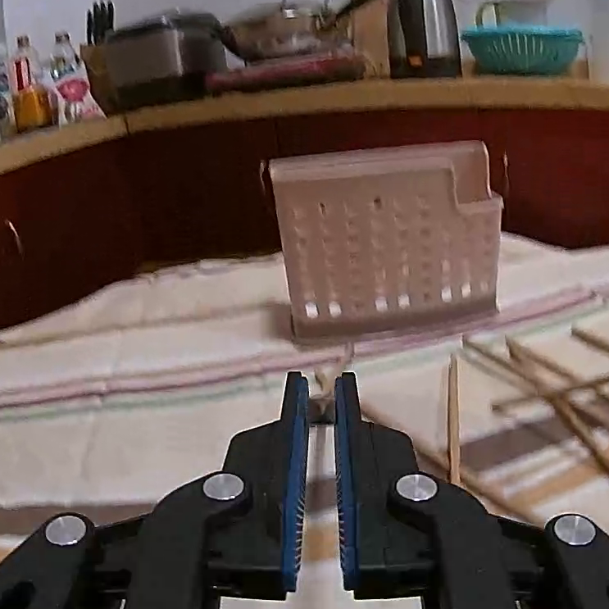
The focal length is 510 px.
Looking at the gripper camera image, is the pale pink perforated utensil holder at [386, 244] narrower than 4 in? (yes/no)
no

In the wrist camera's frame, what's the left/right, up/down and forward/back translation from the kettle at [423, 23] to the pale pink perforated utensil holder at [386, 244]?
5.5 in left / 17.2 in down / 18.6 in back

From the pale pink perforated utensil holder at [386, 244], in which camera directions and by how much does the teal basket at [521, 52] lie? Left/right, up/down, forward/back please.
14.5 in right / 16.9 in up / 21.6 in forward

